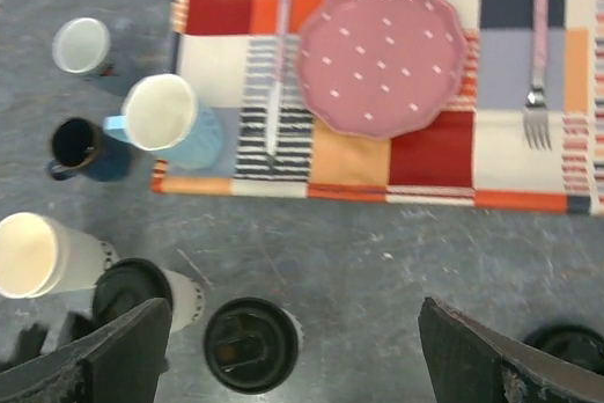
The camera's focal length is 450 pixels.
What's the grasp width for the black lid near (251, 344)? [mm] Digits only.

85

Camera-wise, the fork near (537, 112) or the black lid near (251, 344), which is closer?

black lid

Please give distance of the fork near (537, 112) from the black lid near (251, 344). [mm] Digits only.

395

